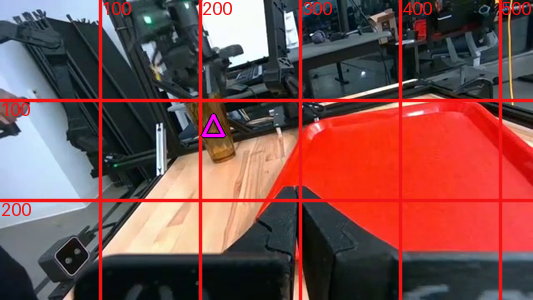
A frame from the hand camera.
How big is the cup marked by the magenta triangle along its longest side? About 15.6 cm
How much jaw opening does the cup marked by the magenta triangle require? About 7.2 cm
